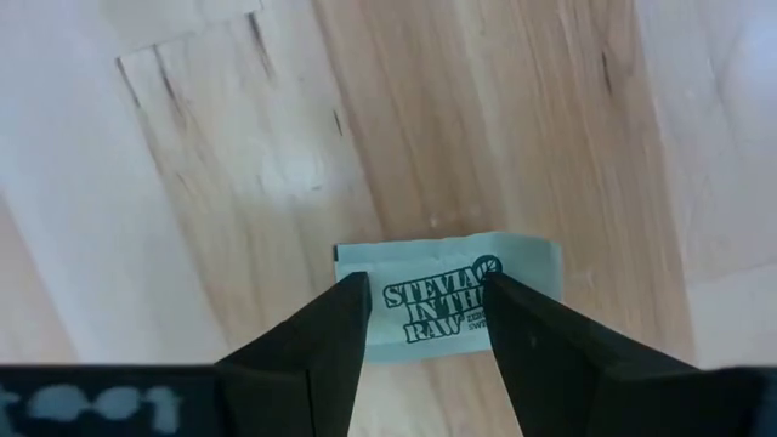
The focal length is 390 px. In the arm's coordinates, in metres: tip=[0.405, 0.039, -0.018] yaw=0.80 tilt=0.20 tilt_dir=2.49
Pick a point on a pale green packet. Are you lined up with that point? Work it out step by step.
Pale green packet: at (427, 321)
Spot straight below the gripper: (428, 291)
Gap right in the picture ≈ -0.001 m
Gap up in the picture ≈ -0.005 m
Picture right, in the arm's axes = (cos(yaw), sin(yaw)) = (cos(0.80), sin(0.80)) = (0.697, 0.717)
Picture up, in the arm's axes = (-sin(yaw), cos(yaw)) = (-0.717, 0.697)
Move = gap right × picture right + gap up × picture up = -0.001 × (0.697, 0.717) + (-0.005) × (-0.717, 0.697) = (0.003, -0.004) m
Target = tip + move = (0.405, 0.039) + (0.003, -0.004) = (0.408, 0.035) m
Length of the move = √(0.003² + (-0.004)²) = 0.005 m
Lined up (within 0.02 m)? 0.005 < 0.02, so yes
